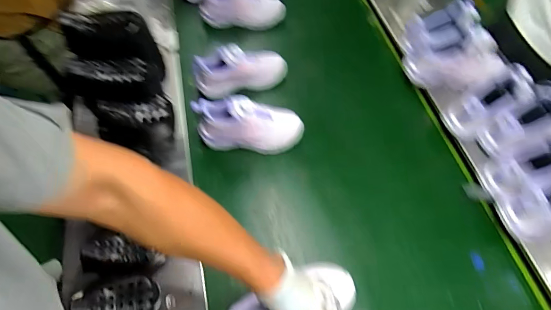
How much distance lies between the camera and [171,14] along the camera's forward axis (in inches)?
39.45

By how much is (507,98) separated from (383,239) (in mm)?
375

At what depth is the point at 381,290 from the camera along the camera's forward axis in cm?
76.6

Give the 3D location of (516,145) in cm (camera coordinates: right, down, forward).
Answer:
(43.8, -1.8, 65.8)

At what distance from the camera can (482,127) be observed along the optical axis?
73.5 cm

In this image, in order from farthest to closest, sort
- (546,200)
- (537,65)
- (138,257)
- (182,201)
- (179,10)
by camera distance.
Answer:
(179,10) → (537,65) → (546,200) → (138,257) → (182,201)

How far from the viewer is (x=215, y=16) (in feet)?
3.140

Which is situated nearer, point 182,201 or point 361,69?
point 182,201

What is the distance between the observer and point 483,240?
726 mm

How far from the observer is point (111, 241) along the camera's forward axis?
1.705ft

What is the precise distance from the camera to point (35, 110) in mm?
274

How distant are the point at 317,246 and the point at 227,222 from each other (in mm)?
463

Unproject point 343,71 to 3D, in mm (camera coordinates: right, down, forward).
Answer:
(185, -230, 955)

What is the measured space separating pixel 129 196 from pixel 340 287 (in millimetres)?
414

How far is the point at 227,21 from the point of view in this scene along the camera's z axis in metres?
0.959

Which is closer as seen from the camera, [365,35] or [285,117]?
[285,117]

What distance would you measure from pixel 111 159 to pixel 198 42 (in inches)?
28.63

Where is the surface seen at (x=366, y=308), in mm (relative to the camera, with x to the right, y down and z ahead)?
(195, 331, 764)

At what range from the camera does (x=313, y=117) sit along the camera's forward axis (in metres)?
0.966

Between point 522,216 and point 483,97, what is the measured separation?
0.787 feet

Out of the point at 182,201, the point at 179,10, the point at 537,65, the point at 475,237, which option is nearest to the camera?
the point at 182,201

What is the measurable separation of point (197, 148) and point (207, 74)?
0.567ft

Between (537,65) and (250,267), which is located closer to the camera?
(250,267)
